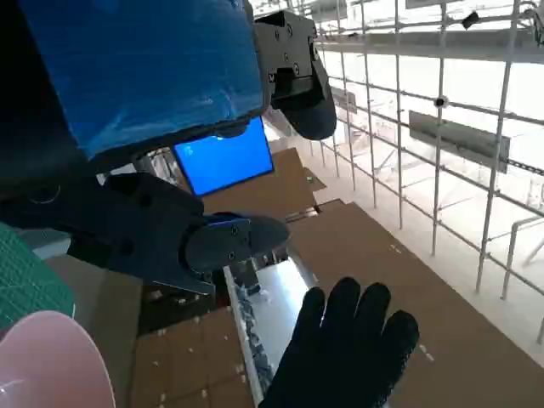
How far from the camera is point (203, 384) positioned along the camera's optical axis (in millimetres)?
2105

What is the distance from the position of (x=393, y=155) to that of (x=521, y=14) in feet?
6.397

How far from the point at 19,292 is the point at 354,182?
175.61 inches

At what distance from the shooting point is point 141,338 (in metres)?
2.481

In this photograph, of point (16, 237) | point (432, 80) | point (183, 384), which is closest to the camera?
point (16, 237)

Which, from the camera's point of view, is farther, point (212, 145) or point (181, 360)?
point (181, 360)

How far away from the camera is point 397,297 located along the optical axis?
2.586 metres

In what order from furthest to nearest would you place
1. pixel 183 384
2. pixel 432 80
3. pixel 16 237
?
pixel 432 80 → pixel 183 384 → pixel 16 237

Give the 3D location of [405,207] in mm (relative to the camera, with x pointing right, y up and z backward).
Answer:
(1527, -19, -3789)

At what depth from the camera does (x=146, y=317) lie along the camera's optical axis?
8.760 feet

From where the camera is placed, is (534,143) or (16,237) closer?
(16,237)

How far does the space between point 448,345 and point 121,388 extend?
2.138m

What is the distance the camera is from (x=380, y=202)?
4.132m

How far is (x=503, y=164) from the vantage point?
8.679ft

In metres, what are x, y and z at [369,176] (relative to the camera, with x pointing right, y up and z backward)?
(1.286, 0.390, -4.359)

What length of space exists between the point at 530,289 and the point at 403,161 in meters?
1.765

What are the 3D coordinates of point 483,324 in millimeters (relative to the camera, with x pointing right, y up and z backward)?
(1475, -821, -2293)

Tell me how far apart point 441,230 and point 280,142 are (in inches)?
100.07

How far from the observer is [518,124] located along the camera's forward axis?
2.465 meters

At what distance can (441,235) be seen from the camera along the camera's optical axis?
11.211 feet

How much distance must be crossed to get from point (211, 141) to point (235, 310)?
1.815 m

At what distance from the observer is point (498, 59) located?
2.291 m
